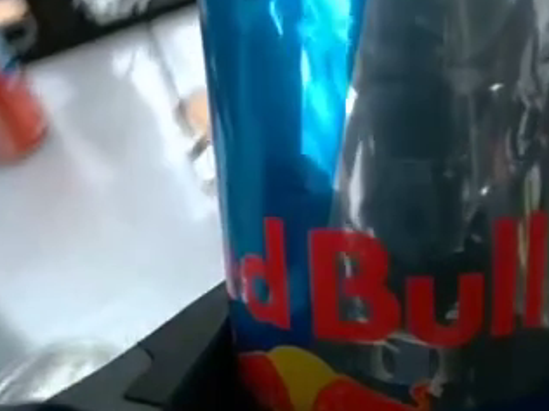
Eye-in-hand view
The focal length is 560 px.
Query: What depth does the camera see point (291, 314) at? Round it.
Result: 7 cm
Query: Distance from camera to point (110, 321) minus distance to point (529, 352): what is it? Round it.
Result: 29 cm
Query: what is distance of point (145, 130) to the camera
Round it.
Result: 50 cm
Query: Could you work out the distance between point (110, 321) and point (291, 314)? Round it.
Result: 31 cm
Query: How far does the camera sit from point (478, 354)? Round it.
Result: 6 cm
Query: Point (341, 403) is how far from the camera? Round it.
Result: 7 cm
